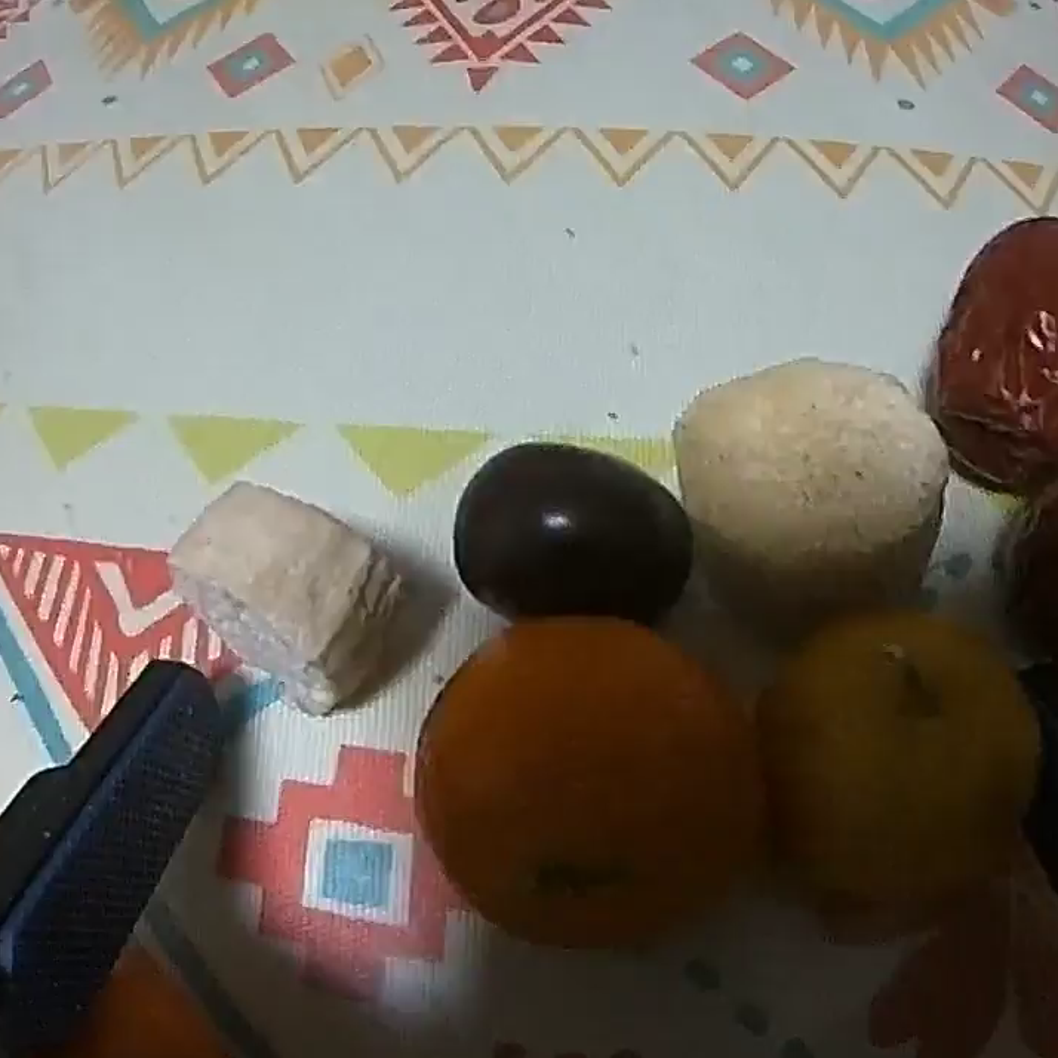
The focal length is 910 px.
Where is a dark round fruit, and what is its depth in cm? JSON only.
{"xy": [556, 531], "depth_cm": 10.0}
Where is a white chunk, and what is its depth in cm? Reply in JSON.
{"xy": [301, 597], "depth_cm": 9.6}
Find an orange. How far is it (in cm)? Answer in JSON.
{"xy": [581, 772], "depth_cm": 7.7}
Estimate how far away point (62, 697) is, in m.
0.111
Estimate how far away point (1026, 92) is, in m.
0.189
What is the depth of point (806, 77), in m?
0.187
